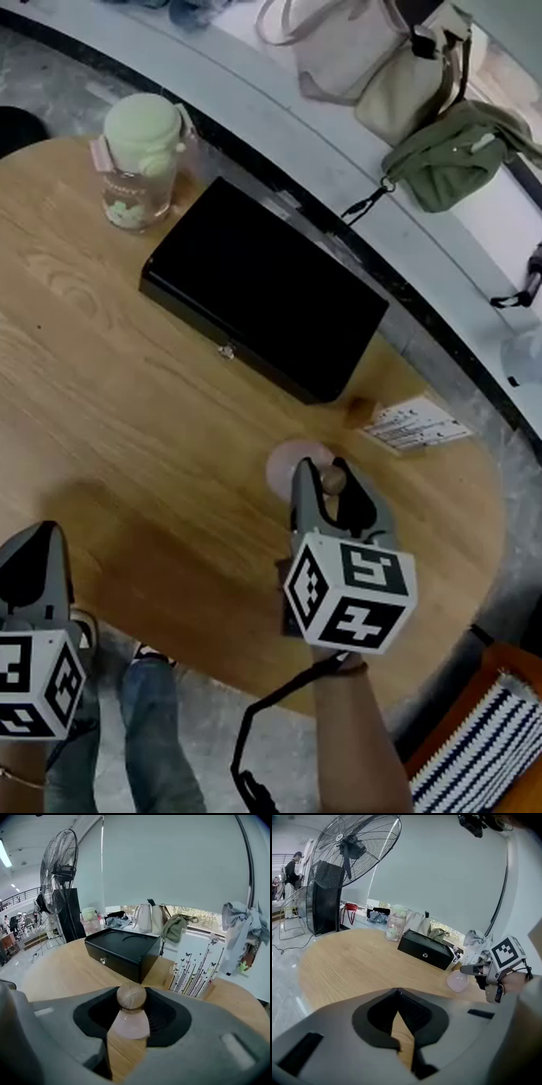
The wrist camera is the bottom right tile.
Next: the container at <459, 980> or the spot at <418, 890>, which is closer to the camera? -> container at <459, 980>
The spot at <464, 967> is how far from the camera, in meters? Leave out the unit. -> 0.237
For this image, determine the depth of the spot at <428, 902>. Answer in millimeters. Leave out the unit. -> 876
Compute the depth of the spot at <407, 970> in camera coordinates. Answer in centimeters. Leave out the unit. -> 26.5
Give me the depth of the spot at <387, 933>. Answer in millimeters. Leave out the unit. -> 395
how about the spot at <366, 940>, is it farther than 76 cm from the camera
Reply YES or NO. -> NO
